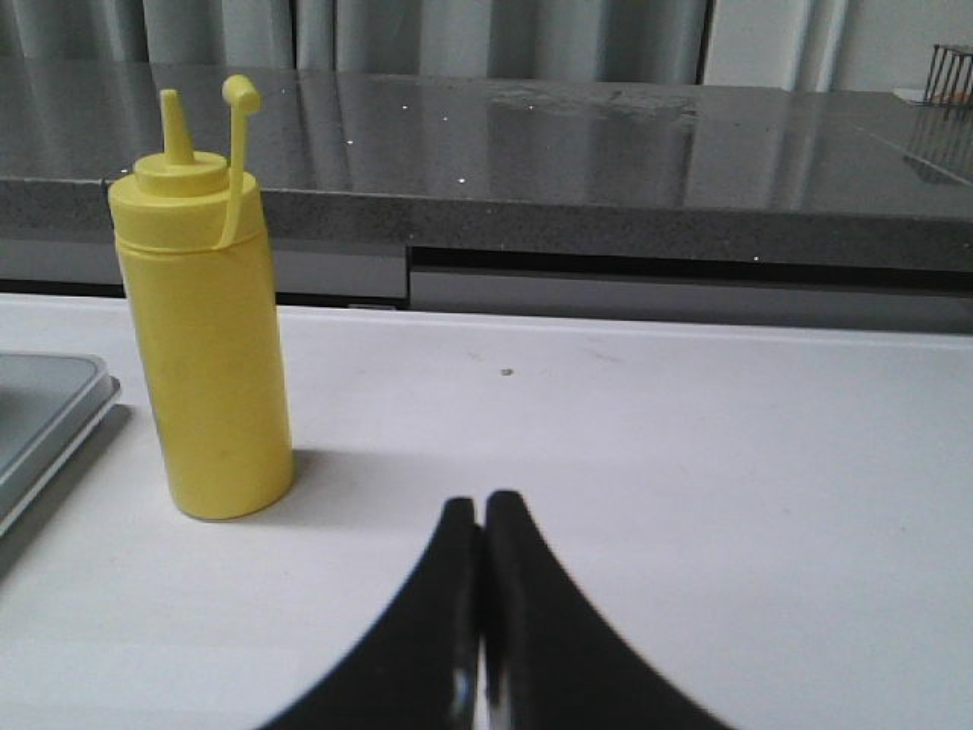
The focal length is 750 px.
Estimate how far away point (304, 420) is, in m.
0.458
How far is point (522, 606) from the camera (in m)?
0.082
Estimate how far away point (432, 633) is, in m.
0.076
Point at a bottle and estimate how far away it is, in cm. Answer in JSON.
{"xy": [187, 213], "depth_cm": 30.1}
